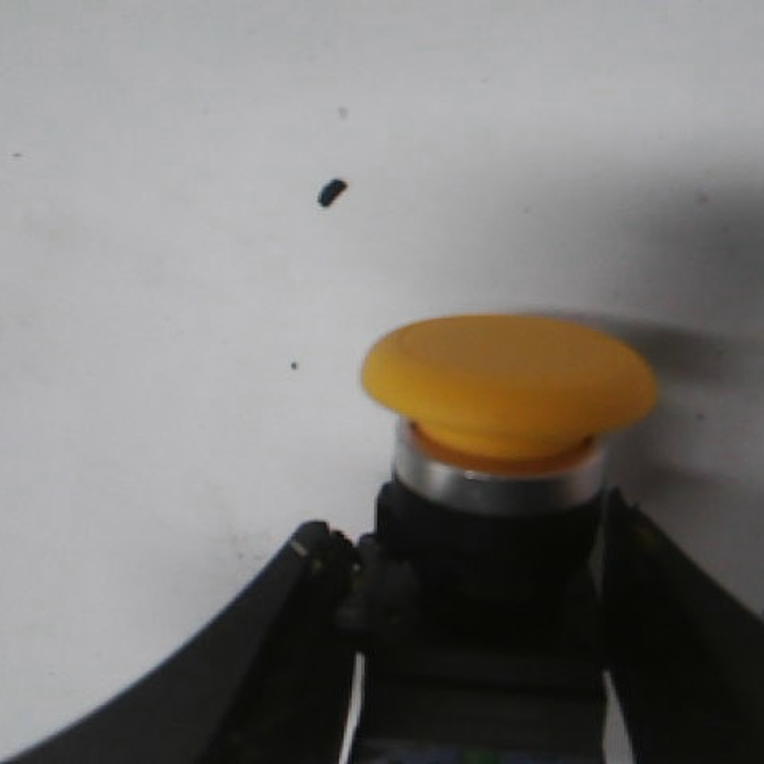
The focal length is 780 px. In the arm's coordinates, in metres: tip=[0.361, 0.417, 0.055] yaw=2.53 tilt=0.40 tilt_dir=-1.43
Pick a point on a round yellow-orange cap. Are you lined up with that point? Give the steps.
Round yellow-orange cap: pixel (491, 385)
Going straight down, the gripper lands at: (480, 578)
Gap right in the picture ~ 0.008 m
Gap up in the picture ~ 0.031 m
Picture right, in the arm's axes = (cos(yaw), sin(yaw)) = (cos(2.53), sin(2.53)) = (-0.819, 0.574)
Picture up, in the arm's axes = (-sin(yaw), cos(yaw)) = (-0.574, -0.819)
Move = gap right * picture right + gap up * picture up = 0.008 * (-0.819, 0.574) + 0.031 * (-0.574, -0.819) = (-0.024, -0.021) m
Goal = tip + move = (0.361, 0.417) + (-0.024, -0.021) = (0.337, 0.396) m
Distance to move = sqrt((-0.024)**2 + (-0.021)**2) = 0.032 m
Lined up (within 0.02 m)? 0.032 >= 0.02, so no
